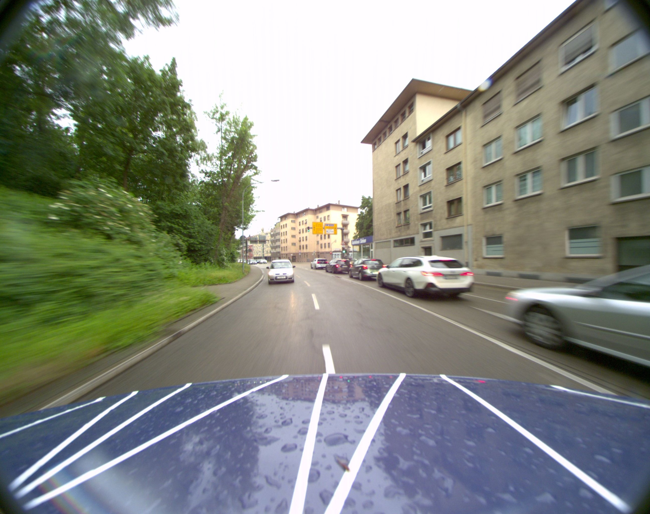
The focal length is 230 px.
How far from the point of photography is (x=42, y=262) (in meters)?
4.49

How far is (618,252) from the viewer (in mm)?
9667

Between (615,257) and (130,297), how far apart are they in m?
17.7

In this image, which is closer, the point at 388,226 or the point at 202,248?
the point at 202,248

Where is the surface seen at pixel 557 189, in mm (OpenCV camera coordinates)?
(11777, -3568, 11610)

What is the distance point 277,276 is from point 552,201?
1550 cm

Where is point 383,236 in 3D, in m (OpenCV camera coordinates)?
(7.45, -2.98, 29.88)

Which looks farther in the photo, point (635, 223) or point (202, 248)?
point (202, 248)

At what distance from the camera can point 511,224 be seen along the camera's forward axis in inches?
551

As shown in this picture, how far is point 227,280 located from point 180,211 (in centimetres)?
934

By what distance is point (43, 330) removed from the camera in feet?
12.0

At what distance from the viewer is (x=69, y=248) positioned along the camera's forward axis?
17.6 feet

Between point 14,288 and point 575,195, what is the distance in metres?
18.7

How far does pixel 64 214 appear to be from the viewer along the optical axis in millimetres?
8956

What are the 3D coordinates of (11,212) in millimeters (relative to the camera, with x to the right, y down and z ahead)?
(-11359, -1697, 8237)

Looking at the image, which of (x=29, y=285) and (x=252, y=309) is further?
(x=252, y=309)

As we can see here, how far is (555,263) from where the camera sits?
465 inches

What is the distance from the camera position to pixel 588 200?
10.5 meters

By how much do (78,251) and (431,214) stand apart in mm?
22448

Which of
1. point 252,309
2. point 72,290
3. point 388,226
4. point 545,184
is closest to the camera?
point 72,290

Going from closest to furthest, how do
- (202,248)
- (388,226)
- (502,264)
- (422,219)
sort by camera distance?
1. (502,264)
2. (202,248)
3. (422,219)
4. (388,226)

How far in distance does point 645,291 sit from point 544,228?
1270 centimetres

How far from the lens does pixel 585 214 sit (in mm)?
10555
